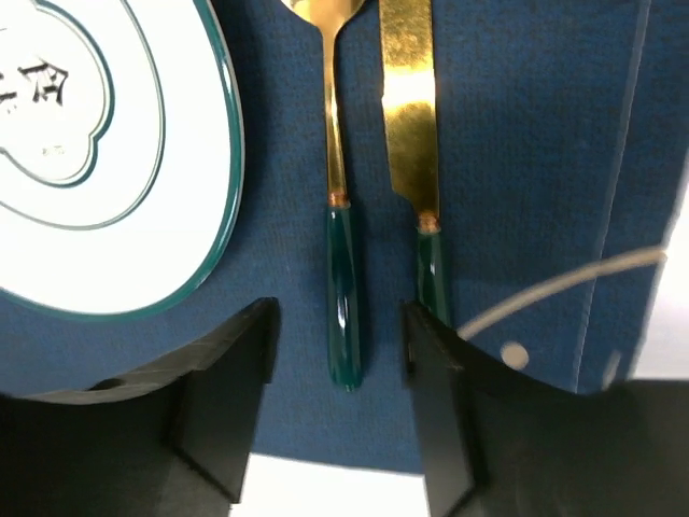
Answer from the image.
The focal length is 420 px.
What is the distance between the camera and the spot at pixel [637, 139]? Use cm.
12.4cm
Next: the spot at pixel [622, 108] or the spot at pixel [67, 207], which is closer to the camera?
the spot at pixel [622, 108]
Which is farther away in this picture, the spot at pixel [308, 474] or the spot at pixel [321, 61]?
the spot at pixel [308, 474]
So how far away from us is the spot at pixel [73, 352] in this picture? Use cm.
22.1cm
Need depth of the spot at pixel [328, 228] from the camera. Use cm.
15.4cm
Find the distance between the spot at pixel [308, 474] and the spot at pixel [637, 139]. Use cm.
21.7cm
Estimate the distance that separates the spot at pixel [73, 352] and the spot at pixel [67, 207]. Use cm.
8.9cm
